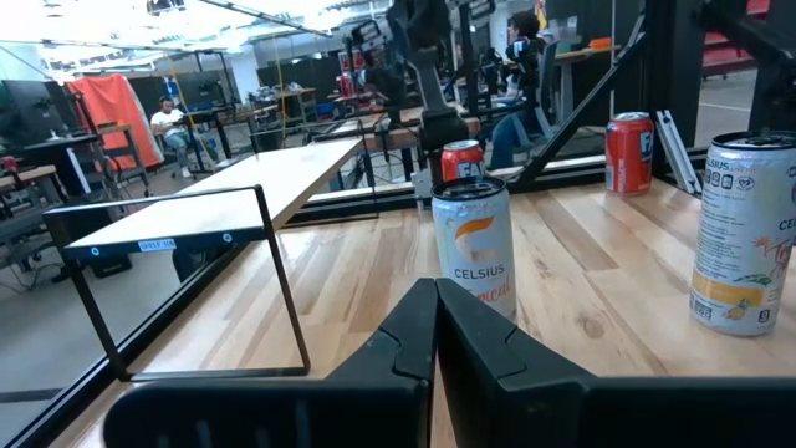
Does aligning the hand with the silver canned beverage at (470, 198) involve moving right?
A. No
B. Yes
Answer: B.
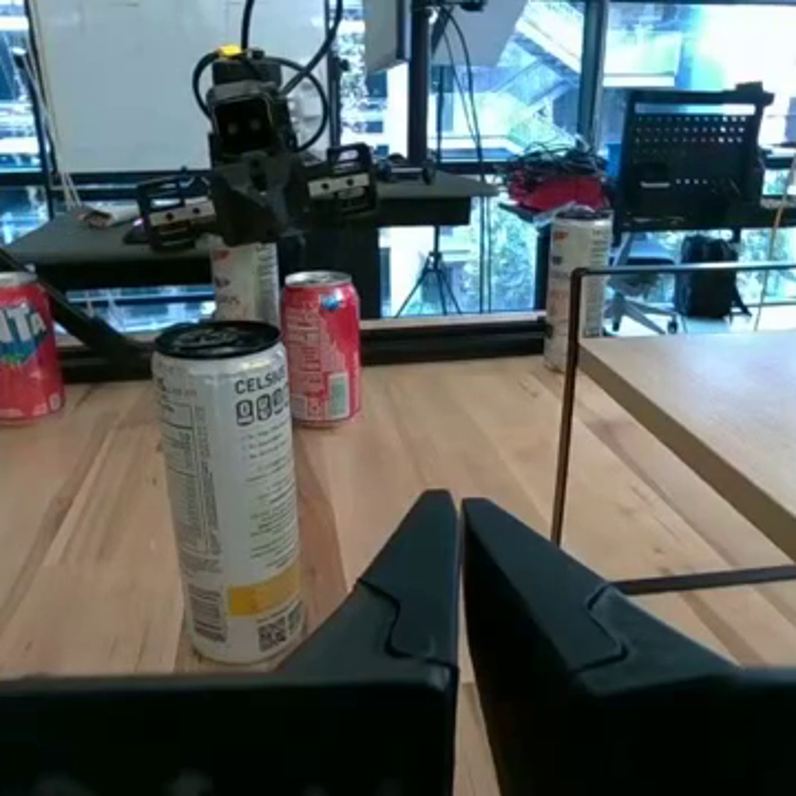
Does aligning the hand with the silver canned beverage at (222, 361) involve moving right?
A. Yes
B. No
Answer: B.
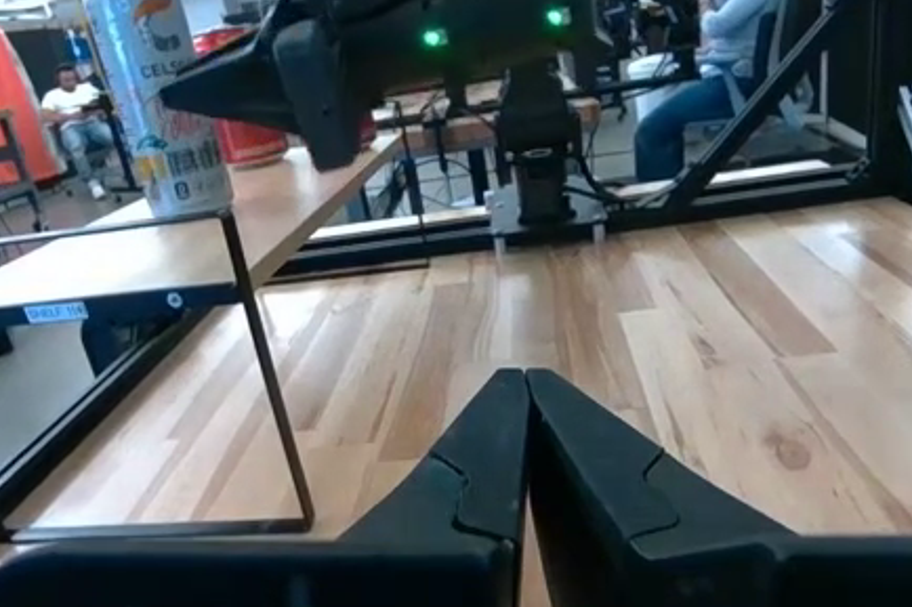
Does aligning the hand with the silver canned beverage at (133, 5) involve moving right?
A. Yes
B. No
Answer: B.
